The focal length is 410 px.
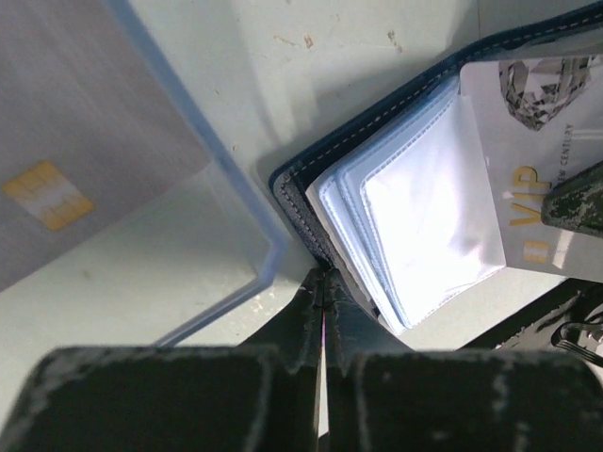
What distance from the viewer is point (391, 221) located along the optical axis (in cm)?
13.3

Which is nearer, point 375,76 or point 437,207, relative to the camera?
point 375,76

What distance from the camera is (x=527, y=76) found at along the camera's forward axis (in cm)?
11.5

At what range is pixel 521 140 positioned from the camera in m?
0.127

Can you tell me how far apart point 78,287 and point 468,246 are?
13.4cm

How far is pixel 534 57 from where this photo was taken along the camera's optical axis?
0.368ft

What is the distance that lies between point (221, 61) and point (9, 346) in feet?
0.325

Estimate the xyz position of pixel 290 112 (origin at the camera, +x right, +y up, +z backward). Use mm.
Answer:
(-3, 32, -113)

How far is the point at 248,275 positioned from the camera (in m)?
0.139

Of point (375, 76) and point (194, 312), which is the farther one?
point (194, 312)

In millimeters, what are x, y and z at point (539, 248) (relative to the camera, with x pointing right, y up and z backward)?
(90, -8, -146)

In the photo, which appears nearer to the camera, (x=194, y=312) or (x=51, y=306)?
(x=51, y=306)

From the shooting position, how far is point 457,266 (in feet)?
0.523

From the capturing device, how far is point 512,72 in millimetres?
116

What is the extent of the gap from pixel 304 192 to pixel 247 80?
1.43 inches

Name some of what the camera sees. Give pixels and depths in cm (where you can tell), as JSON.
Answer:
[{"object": "thin white credit card", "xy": [577, 133], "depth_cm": 11.7}, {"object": "clear plastic box", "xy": [219, 160]}, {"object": "grey chip card", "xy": [31, 141], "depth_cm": 7.0}]

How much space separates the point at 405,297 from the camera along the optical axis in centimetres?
15.5

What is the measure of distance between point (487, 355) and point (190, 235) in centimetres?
10.2
